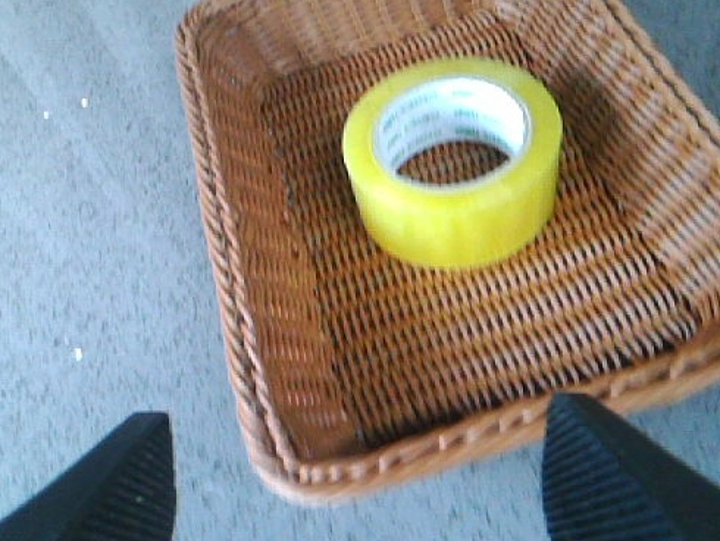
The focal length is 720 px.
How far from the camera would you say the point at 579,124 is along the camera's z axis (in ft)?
1.31

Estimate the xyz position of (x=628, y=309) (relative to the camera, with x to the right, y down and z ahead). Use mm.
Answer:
(127, 18, 338)

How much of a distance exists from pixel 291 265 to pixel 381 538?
140 mm

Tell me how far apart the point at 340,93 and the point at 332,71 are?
0.069 feet

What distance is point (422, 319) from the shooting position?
35.8cm

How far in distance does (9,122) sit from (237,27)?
7.54 inches

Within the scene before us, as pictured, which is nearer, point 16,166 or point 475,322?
point 475,322

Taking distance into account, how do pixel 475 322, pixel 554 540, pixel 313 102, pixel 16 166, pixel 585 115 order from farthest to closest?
pixel 16 166 → pixel 313 102 → pixel 585 115 → pixel 475 322 → pixel 554 540

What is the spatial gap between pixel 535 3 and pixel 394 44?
9.2 cm

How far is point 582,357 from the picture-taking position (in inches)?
13.01

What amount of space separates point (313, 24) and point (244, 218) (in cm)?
16.9

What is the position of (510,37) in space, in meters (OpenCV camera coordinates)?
(0.096, -0.148, 0.457)

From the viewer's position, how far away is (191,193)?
0.45 metres

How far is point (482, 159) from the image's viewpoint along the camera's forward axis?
41.1 cm

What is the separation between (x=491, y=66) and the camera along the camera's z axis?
0.38 m

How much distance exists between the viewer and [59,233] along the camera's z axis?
45.4 cm

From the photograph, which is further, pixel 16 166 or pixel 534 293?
pixel 16 166

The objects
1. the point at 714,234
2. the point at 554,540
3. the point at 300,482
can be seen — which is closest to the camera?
the point at 554,540

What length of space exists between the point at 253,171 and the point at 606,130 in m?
0.19

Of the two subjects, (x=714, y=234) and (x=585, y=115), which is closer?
(x=714, y=234)

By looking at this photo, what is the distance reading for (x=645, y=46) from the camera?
359 mm

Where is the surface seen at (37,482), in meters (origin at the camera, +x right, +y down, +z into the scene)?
(-0.160, 0.105, 0.365)

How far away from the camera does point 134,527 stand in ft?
0.32
